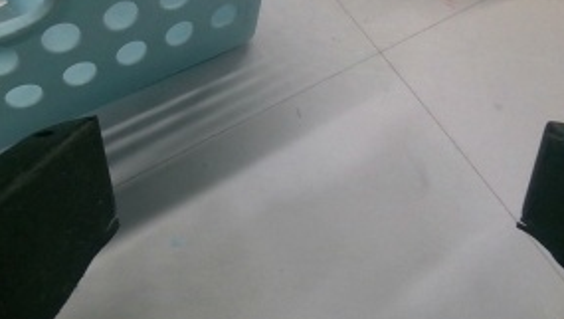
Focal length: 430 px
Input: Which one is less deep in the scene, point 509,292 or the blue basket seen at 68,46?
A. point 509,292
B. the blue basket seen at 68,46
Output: B
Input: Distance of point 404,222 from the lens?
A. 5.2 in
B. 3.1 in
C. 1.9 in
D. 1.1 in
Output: A
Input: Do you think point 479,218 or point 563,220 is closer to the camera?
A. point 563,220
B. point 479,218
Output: A
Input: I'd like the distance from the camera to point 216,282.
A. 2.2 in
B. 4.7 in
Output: B
